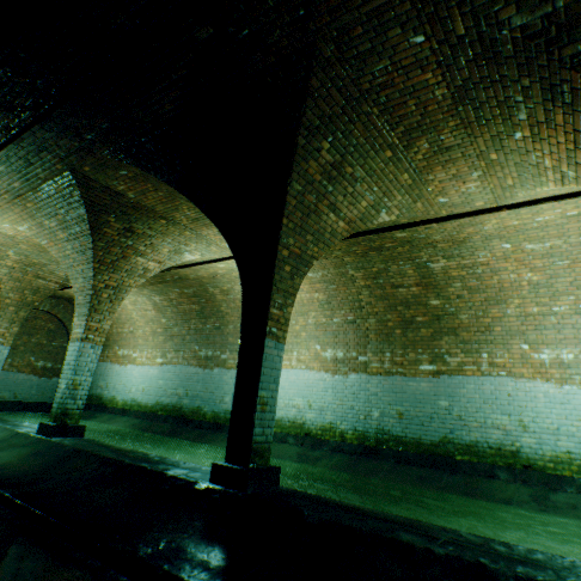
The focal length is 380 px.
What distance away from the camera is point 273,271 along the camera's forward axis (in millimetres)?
5383

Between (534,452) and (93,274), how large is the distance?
9404 millimetres

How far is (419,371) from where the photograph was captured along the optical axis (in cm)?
883

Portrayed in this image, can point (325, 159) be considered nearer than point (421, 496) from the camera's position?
Yes

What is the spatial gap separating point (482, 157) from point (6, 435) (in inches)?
395

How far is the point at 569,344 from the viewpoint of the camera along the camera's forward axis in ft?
23.5

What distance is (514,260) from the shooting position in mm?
7258

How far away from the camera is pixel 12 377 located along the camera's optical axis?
16.1 m

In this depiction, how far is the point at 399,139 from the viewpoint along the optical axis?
4793 mm

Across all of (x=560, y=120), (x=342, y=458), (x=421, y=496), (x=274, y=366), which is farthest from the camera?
(x=342, y=458)

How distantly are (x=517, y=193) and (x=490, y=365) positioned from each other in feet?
13.0

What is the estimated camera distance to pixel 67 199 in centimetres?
732

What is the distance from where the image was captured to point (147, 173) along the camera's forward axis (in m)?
6.04

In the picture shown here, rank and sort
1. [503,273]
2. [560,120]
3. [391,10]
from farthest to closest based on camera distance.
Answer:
[503,273] > [560,120] > [391,10]

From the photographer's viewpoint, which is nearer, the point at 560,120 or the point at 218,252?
the point at 560,120

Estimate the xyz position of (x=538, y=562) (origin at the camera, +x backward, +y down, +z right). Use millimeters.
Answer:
(-3169, 2189, 2022)

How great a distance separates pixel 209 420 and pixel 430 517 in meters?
7.79

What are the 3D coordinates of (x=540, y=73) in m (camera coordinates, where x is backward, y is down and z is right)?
(-3.21, -1.98, 2.29)

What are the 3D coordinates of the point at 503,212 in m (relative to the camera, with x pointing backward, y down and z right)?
(-6.03, -1.30, 3.53)

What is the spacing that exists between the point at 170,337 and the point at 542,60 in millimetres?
13734

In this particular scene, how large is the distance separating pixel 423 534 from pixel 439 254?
18.2ft

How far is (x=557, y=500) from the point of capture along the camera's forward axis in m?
6.49
